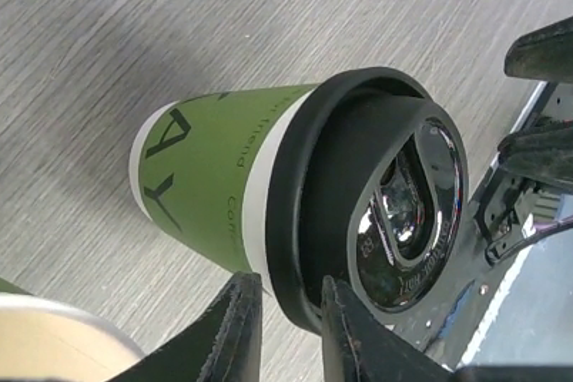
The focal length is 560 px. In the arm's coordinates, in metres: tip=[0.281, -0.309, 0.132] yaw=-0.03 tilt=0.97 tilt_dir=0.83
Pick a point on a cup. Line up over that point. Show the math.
Cup: at (295, 186)
Going straight down, the gripper lands at: (274, 277)
Gap right in the picture: about 0.005 m
Gap up in the picture: about 0.025 m
Picture right, in the arm's axes = (cos(yaw), sin(yaw)) = (cos(-0.03), sin(-0.03)) = (1.000, -0.030)
Picture up, in the arm's axes = (-sin(yaw), cos(yaw)) = (0.030, 1.000)
Move = gap right * picture right + gap up * picture up = 0.005 * (1.000, -0.030) + 0.025 * (0.030, 1.000) = (0.006, 0.025) m
Target = tip + move = (0.281, -0.309) + (0.006, 0.025) = (0.287, -0.284) m
Distance to move = sqrt(0.006^2 + 0.025^2) = 0.026 m
Lined up already (within 0.02 m)? 0.026 >= 0.02, so no
